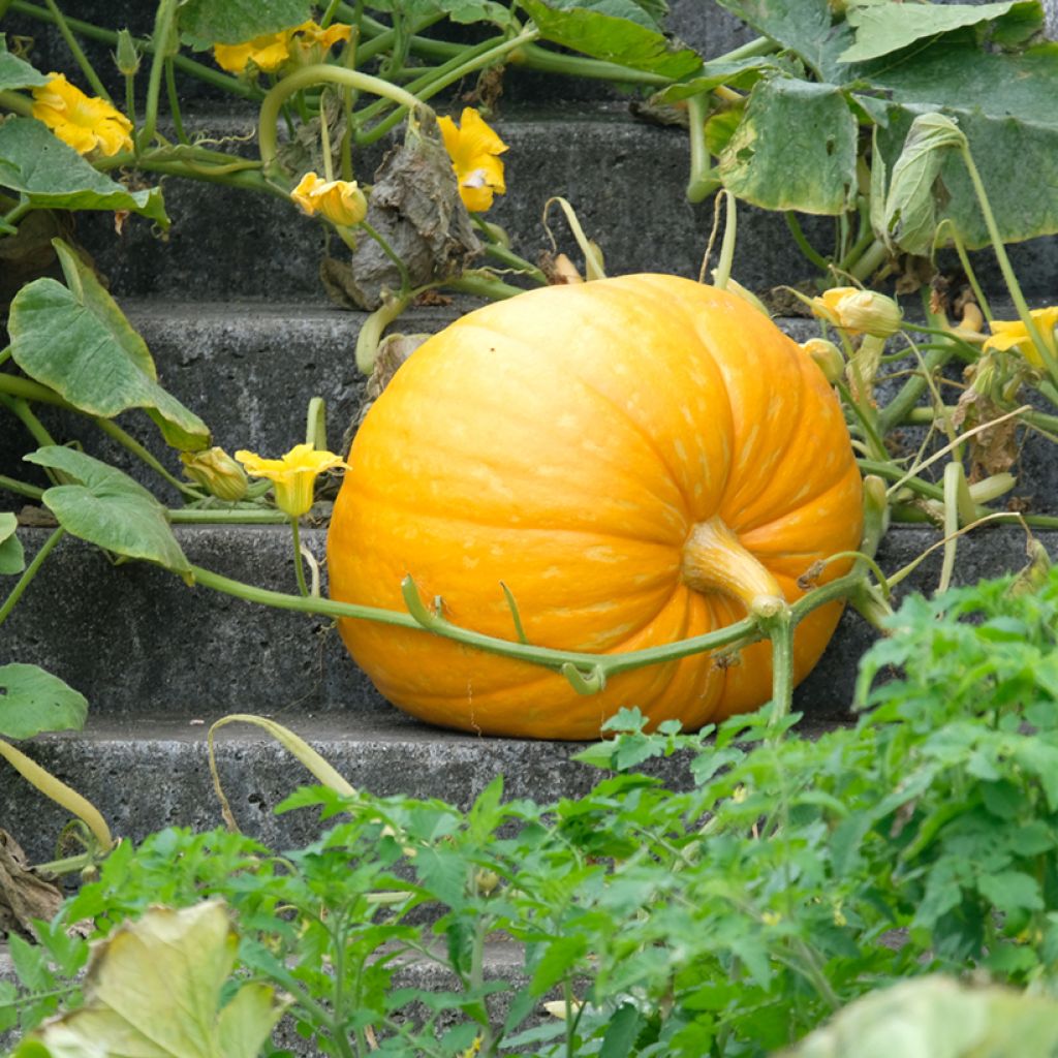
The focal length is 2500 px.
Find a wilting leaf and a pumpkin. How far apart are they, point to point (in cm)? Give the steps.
Wilting leaf: pixel (109, 510), depth ≈ 190.7 cm
Pumpkin: pixel (595, 503), depth ≈ 187.9 cm
Offset across the image ≈ 36.9 cm
Depth offset = 190.7 − 187.9 = 2.8 cm
Straight-line distance = √(offset across the image² + depth offset²) = √(36.9² + 2.8²) = 37.0 cm
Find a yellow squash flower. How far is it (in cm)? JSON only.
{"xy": [280, 48], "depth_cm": 228.4}
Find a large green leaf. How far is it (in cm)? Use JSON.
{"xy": [93, 351], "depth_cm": 201.8}
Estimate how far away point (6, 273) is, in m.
2.25
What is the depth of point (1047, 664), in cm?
120.9
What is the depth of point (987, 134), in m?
2.25
